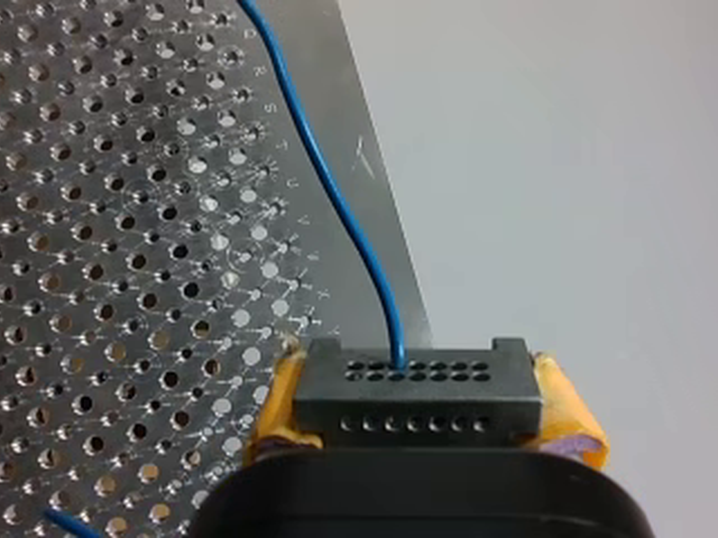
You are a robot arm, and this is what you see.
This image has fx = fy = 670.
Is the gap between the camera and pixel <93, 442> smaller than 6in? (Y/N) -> N
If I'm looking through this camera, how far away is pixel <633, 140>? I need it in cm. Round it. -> 39cm
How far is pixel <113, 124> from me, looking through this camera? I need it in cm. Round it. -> 34cm
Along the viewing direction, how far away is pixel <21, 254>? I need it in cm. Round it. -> 33cm
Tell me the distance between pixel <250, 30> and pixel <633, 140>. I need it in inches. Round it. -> 9in
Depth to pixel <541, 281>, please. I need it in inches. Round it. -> 15in
